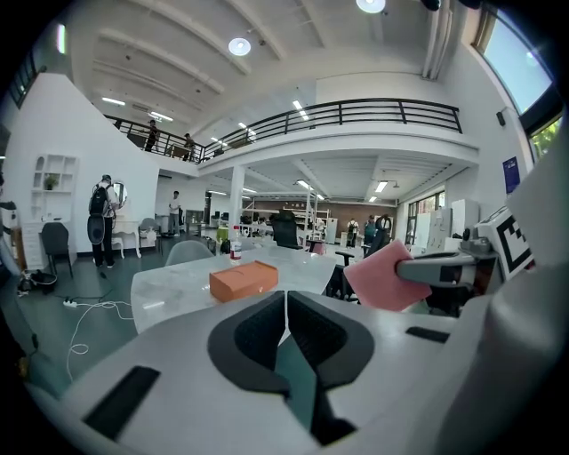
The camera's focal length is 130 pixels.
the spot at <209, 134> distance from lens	4.02 m
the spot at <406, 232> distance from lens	4.69 m
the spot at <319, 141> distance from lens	2.31 m
